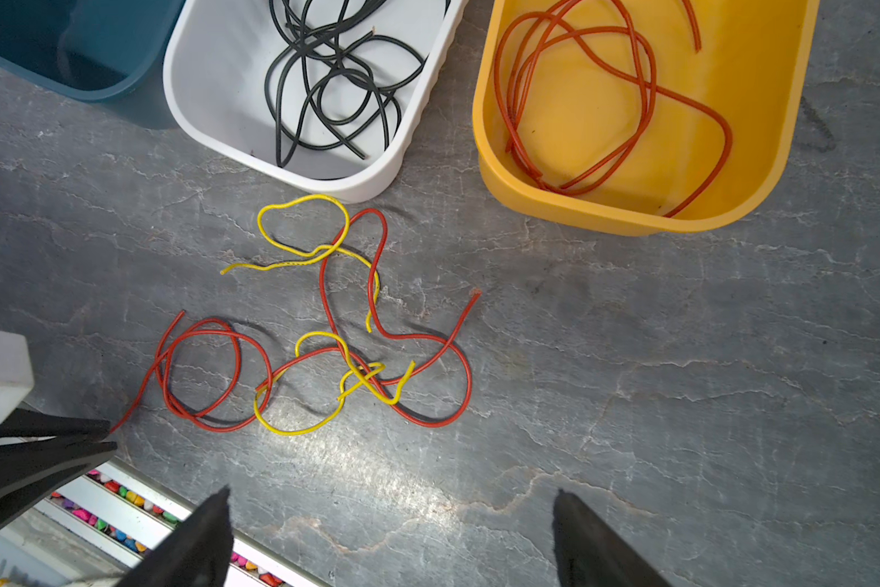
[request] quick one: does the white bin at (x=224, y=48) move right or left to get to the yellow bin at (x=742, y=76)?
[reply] right
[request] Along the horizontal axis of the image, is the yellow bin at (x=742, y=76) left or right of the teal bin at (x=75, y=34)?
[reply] right
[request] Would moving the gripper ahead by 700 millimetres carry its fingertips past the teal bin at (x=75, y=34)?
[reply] yes
